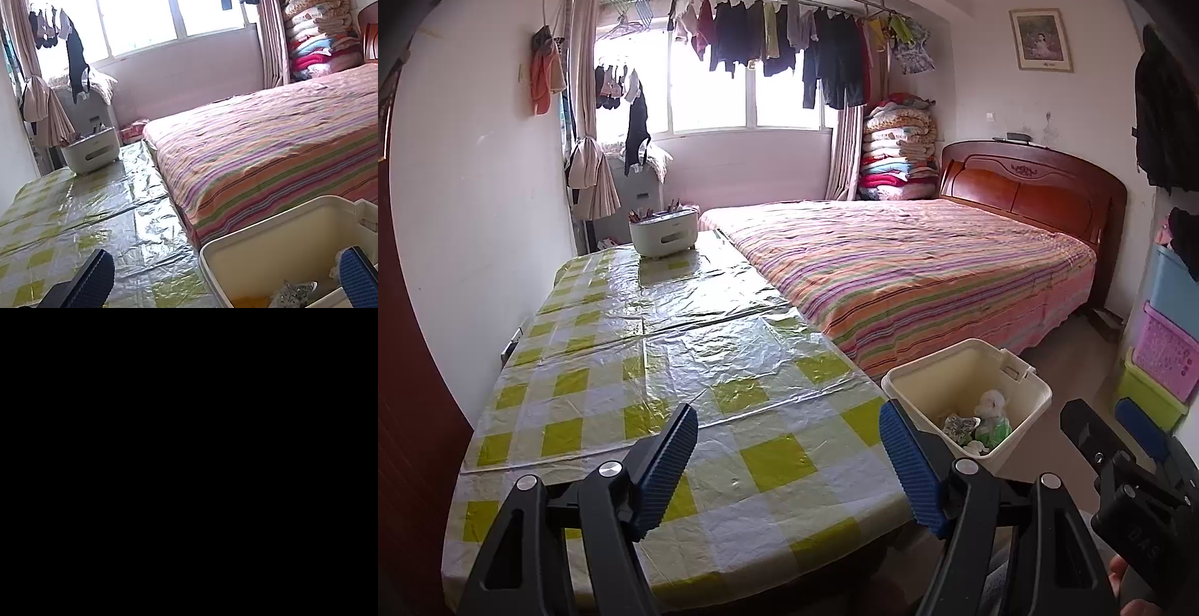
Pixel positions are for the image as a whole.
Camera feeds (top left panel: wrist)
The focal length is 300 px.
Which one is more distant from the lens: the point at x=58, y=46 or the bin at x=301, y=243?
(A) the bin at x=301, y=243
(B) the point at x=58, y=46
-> B
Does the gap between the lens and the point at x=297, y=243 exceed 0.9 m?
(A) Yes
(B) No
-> B
